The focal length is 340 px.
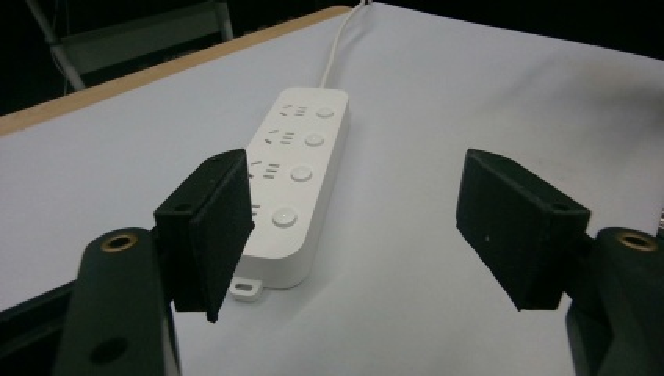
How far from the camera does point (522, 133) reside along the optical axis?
0.331 metres

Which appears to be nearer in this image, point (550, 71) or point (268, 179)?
point (268, 179)

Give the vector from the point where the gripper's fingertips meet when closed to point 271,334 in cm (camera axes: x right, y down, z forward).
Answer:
(-4.4, 8.1, 8.1)

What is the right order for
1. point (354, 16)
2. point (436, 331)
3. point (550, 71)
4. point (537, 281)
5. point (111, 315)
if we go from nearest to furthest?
point (111, 315), point (537, 281), point (436, 331), point (550, 71), point (354, 16)

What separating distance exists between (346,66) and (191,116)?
0.214 meters

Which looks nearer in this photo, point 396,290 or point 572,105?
point 396,290

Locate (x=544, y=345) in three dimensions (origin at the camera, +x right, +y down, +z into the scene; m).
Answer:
(0.116, 0.086, 0.184)

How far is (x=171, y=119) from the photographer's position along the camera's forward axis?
0.368 meters

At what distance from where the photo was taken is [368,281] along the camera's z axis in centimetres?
21.7

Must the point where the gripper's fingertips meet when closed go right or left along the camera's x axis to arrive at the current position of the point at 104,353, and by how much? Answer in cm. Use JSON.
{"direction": "left", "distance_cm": 4.3}

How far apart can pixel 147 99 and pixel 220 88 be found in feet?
0.277

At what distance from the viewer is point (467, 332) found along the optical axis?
0.190 m

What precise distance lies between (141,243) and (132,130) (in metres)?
0.337

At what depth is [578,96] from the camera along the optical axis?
38.3 centimetres

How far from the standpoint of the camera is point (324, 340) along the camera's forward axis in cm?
18.9

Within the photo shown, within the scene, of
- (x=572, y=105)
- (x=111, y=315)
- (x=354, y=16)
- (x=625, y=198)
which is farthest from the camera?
(x=354, y=16)

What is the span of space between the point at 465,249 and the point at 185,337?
0.606ft

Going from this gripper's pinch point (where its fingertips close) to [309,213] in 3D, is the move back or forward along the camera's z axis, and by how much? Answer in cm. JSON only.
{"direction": "forward", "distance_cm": 10.8}

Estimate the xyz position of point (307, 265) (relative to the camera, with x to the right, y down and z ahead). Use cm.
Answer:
(-1.6, 4.9, 21.6)

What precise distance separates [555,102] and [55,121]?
0.554 m

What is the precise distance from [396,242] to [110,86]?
0.425 metres

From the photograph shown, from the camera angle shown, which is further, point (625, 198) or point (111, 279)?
point (625, 198)

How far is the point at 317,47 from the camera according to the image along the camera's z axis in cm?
51.8

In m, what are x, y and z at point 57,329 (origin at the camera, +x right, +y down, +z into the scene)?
(-0.051, 0.026, 0.062)

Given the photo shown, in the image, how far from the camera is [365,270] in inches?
8.77

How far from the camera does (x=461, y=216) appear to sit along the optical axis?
108mm

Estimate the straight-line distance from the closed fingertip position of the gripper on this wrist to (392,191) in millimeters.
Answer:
169
